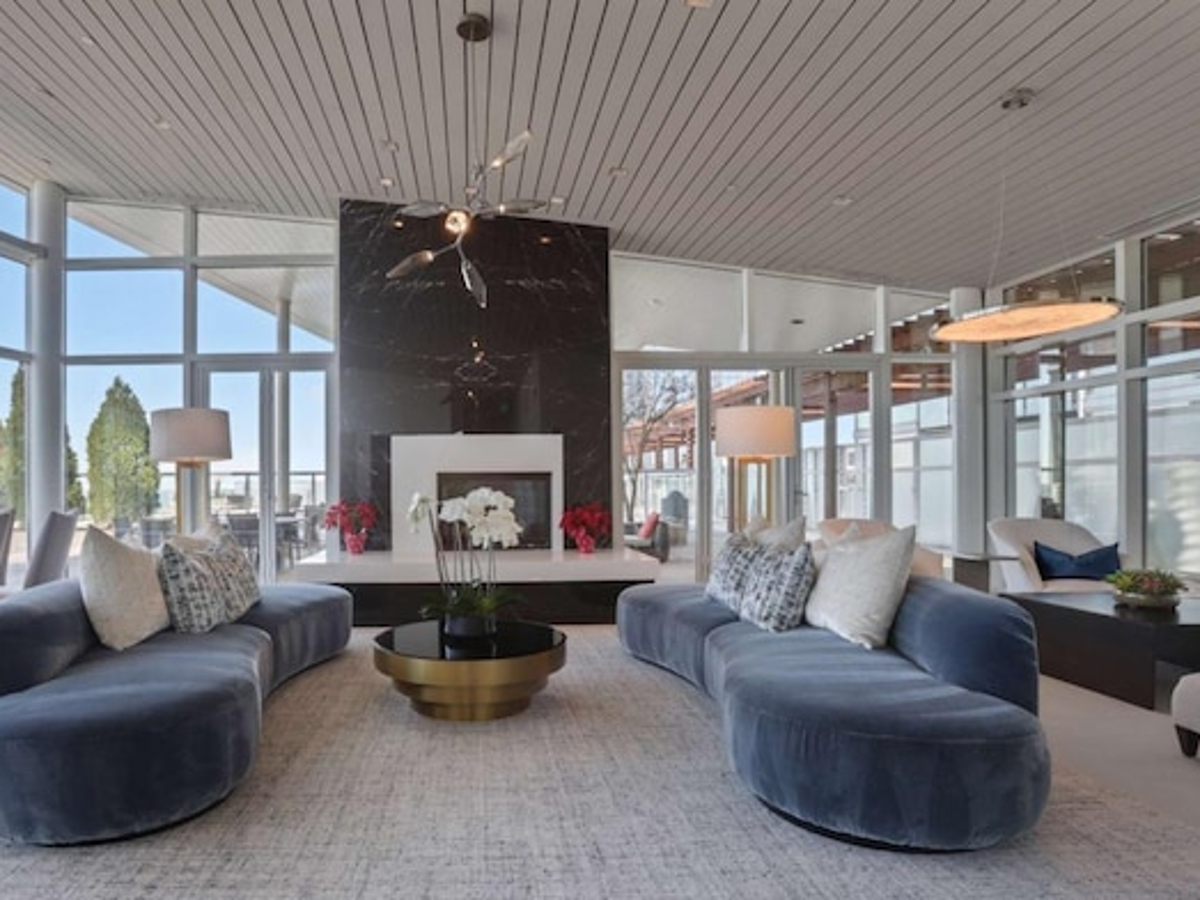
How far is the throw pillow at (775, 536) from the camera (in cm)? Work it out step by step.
Endpoints: (747, 537), (805, 533)
True size ~ 30.7 cm
Size in the image = sqrt((805 - 747)**2 + (537 - 533)**2) = 58 px
Focal length ~ 730 px
Distance from the camera = focal length * true size / size in the image = 730 * 30.7 / 58 = 386.4 cm
